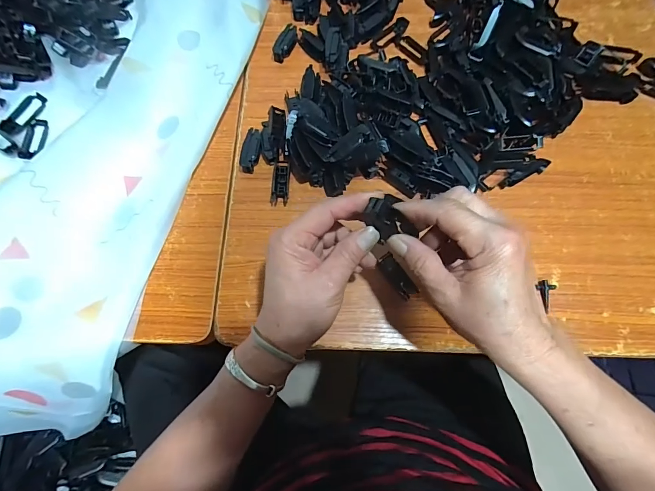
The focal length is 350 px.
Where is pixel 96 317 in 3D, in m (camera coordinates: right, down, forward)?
(-0.225, 0.070, 0.343)

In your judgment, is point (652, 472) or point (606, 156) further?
point (606, 156)

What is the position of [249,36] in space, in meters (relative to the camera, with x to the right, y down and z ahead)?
(-0.093, -0.250, 0.421)

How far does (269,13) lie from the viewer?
18.33 inches

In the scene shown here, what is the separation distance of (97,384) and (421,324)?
330 mm

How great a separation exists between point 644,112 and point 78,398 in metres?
0.69

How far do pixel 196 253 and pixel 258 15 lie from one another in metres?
0.30

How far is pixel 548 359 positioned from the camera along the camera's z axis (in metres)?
0.23

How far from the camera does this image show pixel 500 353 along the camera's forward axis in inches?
9.32

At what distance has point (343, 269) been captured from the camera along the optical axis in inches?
10.55

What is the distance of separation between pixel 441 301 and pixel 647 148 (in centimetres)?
34.2

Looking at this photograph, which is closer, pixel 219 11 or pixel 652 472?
pixel 652 472

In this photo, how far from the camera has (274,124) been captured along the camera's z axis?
384 mm

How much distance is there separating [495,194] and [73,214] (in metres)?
0.45

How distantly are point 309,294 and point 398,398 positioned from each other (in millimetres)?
257

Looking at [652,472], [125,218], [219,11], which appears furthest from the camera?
[219,11]

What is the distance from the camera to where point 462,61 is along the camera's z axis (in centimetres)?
39.7

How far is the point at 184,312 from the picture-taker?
0.35m

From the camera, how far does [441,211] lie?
0.24 metres

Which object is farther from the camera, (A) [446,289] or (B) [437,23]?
(B) [437,23]

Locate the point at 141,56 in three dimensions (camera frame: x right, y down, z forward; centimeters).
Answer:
(-21.7, -22.1, 41.2)

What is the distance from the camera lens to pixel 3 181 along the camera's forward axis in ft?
1.21

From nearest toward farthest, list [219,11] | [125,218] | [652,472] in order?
[652,472], [125,218], [219,11]
